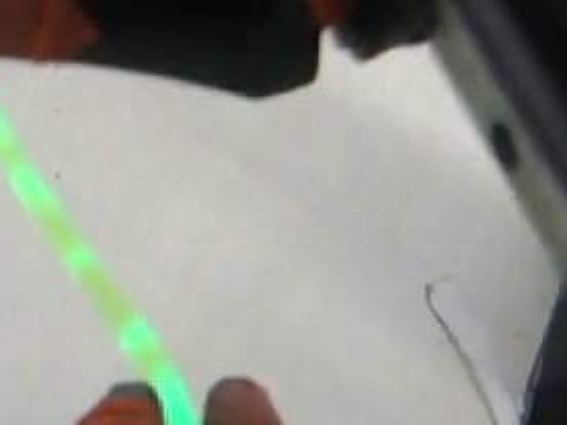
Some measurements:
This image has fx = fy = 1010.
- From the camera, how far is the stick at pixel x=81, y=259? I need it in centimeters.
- 38.4 centimeters
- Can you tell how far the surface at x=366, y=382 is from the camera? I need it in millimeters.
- 417 millimeters
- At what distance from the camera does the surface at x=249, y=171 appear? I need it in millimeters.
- 439 millimeters
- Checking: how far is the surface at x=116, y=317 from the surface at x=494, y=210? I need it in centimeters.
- 20.0 centimeters
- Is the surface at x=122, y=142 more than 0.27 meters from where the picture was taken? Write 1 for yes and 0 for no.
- 1
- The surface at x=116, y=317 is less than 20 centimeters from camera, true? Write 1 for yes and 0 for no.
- 0
